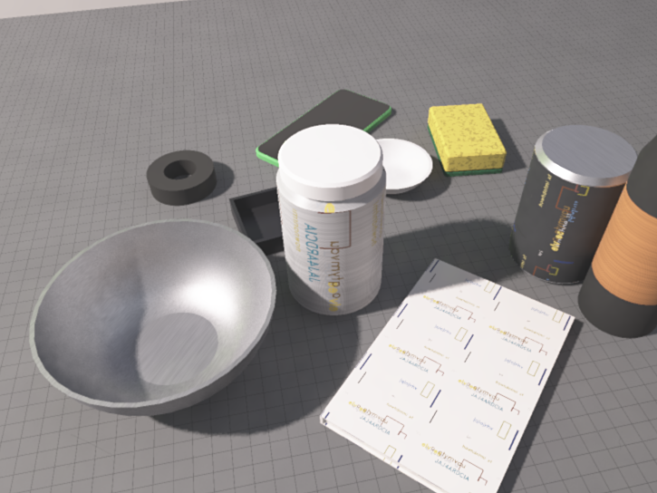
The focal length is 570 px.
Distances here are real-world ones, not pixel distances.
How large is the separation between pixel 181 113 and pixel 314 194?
0.368 m

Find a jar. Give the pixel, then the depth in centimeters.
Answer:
[333,217], 37.1 centimeters

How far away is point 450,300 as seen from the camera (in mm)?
445

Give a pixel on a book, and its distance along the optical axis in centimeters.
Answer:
(451, 383), 39.3 centimeters

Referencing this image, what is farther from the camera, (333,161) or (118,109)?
(118,109)

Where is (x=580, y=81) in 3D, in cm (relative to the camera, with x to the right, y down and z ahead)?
(31.1, -20.4, 69.7)

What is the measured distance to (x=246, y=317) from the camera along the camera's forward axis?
43.1cm

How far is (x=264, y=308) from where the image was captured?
41.3cm

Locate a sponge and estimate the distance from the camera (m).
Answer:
[466,140], 0.568 m

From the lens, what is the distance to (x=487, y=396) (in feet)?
1.263

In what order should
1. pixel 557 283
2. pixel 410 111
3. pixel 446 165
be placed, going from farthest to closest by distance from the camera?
pixel 410 111
pixel 446 165
pixel 557 283

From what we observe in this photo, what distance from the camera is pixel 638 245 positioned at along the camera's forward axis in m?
0.371

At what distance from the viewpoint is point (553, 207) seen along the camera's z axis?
0.417 m

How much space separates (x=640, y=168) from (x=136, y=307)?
37.3cm

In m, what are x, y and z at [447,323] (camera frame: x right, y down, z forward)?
(0.090, 0.058, 0.430)

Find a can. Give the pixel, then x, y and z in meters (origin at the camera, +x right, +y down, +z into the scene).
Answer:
[569,201], at (0.173, -0.032, 0.406)

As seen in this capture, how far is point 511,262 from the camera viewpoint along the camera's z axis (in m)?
0.486

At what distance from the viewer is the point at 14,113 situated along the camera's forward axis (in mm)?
679

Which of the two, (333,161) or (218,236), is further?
(218,236)

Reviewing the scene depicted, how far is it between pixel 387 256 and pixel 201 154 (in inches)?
8.75

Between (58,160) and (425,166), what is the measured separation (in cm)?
38.6
